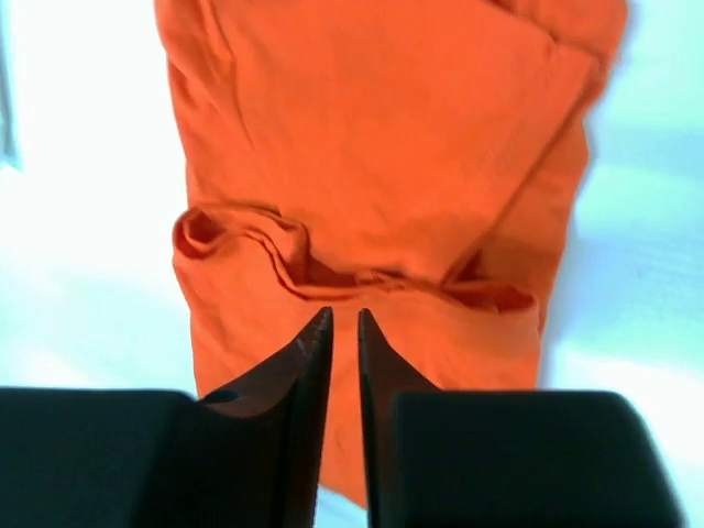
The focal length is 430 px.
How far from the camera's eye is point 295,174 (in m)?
0.24

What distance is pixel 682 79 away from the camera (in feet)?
0.53

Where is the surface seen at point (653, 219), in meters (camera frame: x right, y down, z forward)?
(0.123, -0.017, 0.180)

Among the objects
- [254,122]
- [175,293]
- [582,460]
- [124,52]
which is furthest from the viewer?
[175,293]

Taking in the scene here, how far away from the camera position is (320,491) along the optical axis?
33.6 cm

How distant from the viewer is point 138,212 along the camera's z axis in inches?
12.67

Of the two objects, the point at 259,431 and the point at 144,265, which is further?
the point at 144,265

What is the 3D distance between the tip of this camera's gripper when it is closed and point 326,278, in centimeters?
10.5

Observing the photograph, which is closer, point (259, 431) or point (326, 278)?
point (259, 431)

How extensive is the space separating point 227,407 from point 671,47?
7.67 inches

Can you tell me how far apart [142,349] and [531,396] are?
0.41 metres

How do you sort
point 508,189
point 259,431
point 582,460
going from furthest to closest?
1. point 508,189
2. point 259,431
3. point 582,460

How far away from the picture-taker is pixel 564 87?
0.574ft

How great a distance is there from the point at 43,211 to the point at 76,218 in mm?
45

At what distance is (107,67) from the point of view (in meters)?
0.29

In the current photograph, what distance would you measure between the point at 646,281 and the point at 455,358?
96mm

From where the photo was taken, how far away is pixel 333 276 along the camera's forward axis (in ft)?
0.82

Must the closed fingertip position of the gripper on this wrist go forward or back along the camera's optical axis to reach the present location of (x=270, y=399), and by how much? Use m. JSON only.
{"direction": "back", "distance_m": 0.074}

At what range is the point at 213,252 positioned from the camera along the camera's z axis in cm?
27.3

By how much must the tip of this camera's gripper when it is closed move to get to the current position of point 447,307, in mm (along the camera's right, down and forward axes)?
(48, 4, 65)

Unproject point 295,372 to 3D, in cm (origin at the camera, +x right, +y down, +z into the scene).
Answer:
(-1.5, 2.6, 9.9)

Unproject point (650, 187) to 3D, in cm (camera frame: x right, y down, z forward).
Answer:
(12.0, -3.0, 17.7)

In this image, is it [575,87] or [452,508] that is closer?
[452,508]

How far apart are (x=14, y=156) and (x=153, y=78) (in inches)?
7.50

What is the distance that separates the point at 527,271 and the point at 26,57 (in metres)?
0.38

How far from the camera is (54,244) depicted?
0.39 m

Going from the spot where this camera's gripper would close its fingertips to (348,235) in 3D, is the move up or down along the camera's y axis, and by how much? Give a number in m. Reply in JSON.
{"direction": "up", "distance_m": 0.033}
